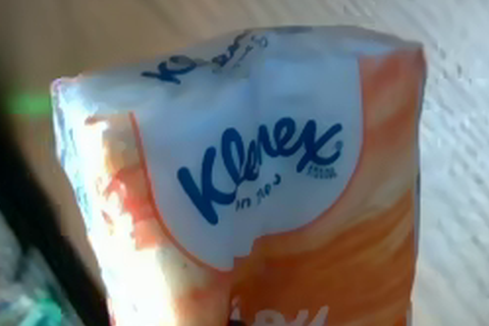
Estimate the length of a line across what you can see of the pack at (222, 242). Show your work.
Actual size ≈ 4.9 cm
Opposite edges: (90, 236), (415, 251)
Size in pixels = √((415 - 90)² + (251 - 236)²) = 325 px
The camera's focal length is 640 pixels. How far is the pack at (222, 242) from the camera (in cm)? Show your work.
Depth = focal length × actual size / size in pixels = 640 × 4.9 / 325 = 9.6 cm
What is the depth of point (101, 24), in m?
0.286
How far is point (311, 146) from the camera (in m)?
0.089
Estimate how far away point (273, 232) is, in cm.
9.1
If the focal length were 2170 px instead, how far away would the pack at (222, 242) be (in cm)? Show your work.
Depth = focal length × actual size / size in pixels = 2170 × 4.9 / 325 = 32.7 cm
